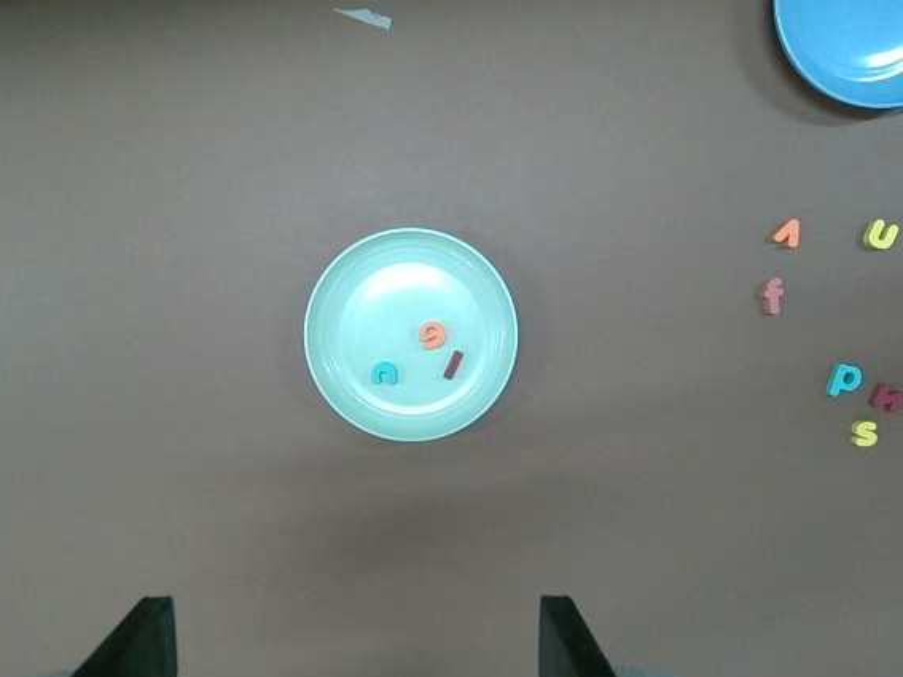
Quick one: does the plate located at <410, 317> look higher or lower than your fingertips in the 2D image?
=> higher
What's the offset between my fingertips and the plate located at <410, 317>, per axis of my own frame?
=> 2.1 cm right, 8.1 cm up and 43.2 cm forward
